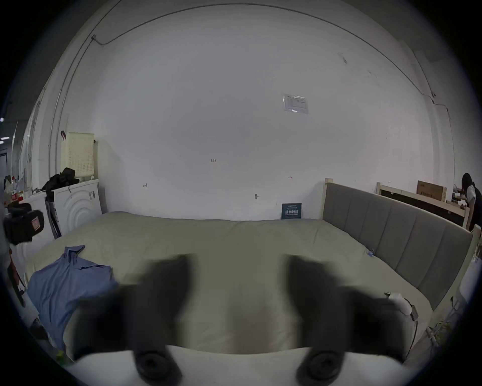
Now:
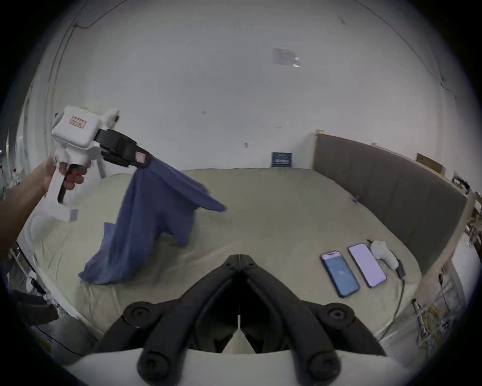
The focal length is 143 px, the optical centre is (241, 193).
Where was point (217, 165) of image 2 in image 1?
[225, 217]
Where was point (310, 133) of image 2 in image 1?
[320, 182]
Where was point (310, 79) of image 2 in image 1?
[319, 125]
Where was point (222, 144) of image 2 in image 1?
[231, 195]
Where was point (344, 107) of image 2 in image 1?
[350, 151]
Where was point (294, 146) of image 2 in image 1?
[303, 196]
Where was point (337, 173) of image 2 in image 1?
[350, 225]
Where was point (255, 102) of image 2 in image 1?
[265, 152]
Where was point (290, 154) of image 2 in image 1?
[300, 205]
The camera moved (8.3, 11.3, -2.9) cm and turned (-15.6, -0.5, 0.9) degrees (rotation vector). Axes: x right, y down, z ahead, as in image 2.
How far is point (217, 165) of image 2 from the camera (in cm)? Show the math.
Match in image 1: (225, 217)
Lens distortion: small
With the camera's turn undone = (225, 217) rotated by (15.6, 0.5, -0.9) degrees = (226, 178)
Shift in y = 178 − 165 = 13 px
Pixels from centre = 178 − 193 = -15 px
Depth = (focal length × move down − pixels from centre × move ahead) ÷ shift = (143 × 11.3 − (-15) × (-2.9)) ÷ 13 = (1615.9 − 43.5) ÷ 13 = 1572.4 ÷ 13 = 121.0 cm
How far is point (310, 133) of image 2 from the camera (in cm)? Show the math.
Match in image 1: (320, 182)
Lens distortion: too large to triangulate
Estimated depth ≈ 108.5 cm
